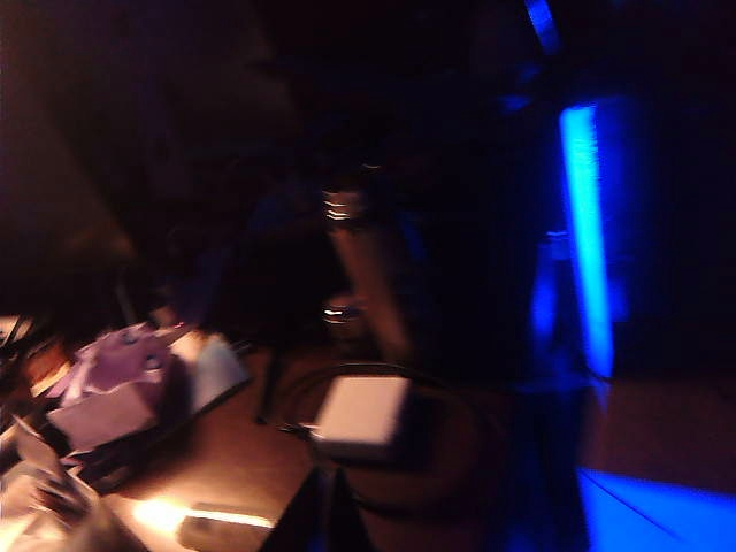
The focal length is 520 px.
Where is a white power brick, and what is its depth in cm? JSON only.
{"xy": [361, 413], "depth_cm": 49.5}
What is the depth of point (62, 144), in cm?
60.5
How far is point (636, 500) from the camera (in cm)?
36.8
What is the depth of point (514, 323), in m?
0.568
